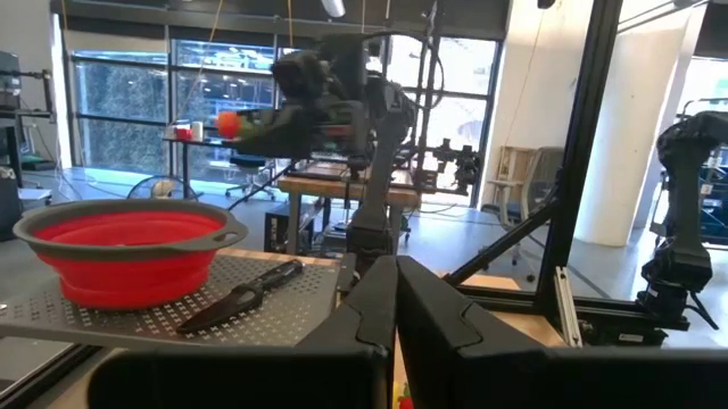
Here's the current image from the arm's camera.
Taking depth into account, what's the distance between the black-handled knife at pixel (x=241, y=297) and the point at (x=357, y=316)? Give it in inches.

approx. 14.2 inches

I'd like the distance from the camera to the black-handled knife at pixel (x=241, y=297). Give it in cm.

approx. 39.3 centimeters

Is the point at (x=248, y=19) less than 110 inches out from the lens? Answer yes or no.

no

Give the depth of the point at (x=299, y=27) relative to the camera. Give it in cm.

approx. 414.1 centimeters

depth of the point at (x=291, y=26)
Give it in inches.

approx. 162.4 inches

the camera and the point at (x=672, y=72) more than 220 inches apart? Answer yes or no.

no

